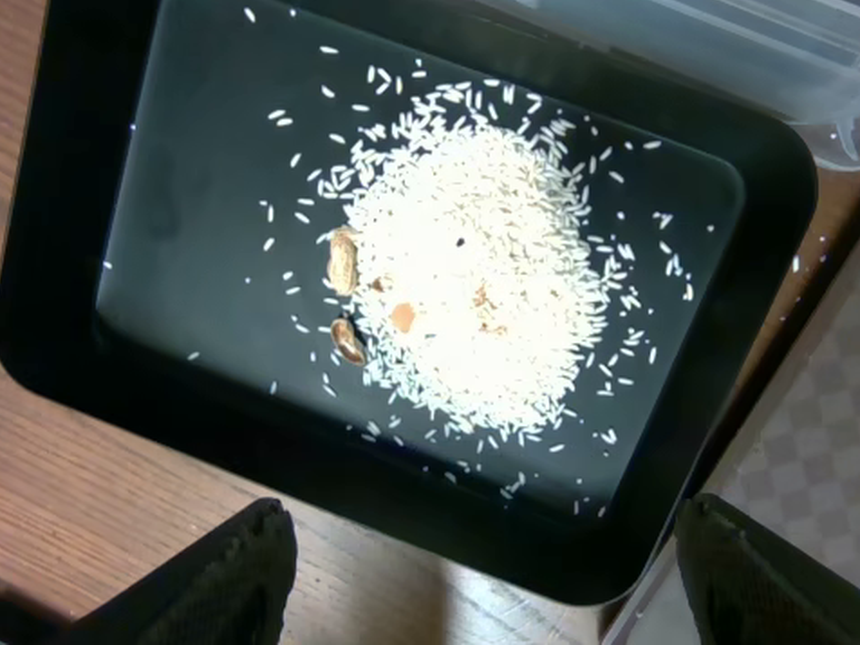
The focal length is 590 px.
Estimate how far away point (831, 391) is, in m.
0.236
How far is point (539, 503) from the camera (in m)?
0.260
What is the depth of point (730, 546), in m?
0.074
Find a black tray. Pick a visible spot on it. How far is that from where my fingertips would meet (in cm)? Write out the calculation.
Where the fingertips would meet: at (473, 528), depth ≈ 9.5 cm
Black tray: at (96, 336), depth ≈ 26.8 cm
Forward = object depth - fingertip depth = 26.8 - 9.5 = 17.3 cm
Right of the fingertips ≈ -17.5 cm
Down from the fingertips ≈ -2.6 cm
Straight-line distance = √(forward² + right² + down²) = √(17.3² + (-17.5)² + (-2.6)²) = 24.7 cm
